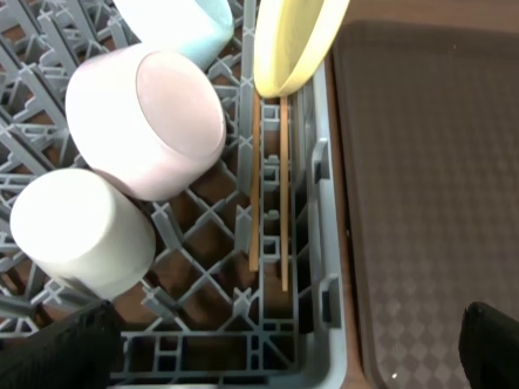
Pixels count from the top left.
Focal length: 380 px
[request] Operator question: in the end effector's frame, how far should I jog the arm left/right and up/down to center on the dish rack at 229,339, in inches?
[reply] Move the gripper 1.7 inches left and 6.4 inches down.
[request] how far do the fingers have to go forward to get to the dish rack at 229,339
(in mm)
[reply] Close to 144 millimeters.
